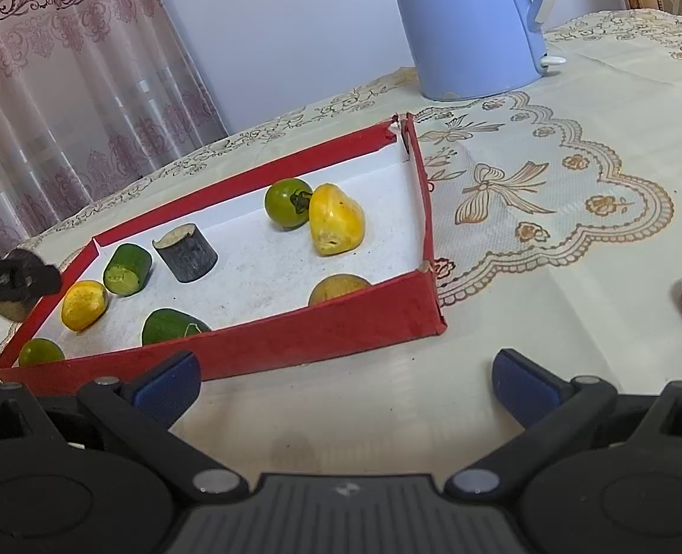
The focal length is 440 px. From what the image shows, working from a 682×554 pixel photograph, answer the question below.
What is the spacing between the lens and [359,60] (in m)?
1.109

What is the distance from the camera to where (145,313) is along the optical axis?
28.9 cm

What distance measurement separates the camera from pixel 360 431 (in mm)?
159

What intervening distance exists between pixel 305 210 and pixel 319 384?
142 millimetres

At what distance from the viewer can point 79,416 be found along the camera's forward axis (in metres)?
0.078

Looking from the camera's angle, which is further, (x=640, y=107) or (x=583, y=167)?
(x=640, y=107)

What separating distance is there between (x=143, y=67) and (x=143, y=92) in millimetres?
83

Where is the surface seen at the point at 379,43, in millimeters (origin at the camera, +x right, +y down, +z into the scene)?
(101, -622, 1064)

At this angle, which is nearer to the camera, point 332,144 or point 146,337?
point 146,337

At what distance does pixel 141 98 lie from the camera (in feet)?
3.830

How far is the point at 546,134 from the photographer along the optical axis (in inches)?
11.18

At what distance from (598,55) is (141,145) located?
120.4 cm

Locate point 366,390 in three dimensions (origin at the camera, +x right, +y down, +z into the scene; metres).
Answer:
(0.010, 0.046, 0.175)

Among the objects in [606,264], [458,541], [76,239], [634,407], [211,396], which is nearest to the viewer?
[458,541]

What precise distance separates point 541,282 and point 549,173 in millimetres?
102

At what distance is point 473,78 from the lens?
1.309 feet

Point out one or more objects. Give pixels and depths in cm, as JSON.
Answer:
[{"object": "cut green wedge", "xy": [174, 325], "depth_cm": 21.1}, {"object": "bare tablecloth", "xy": [567, 179], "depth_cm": 23.5}]

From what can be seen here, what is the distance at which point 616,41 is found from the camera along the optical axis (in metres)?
0.414
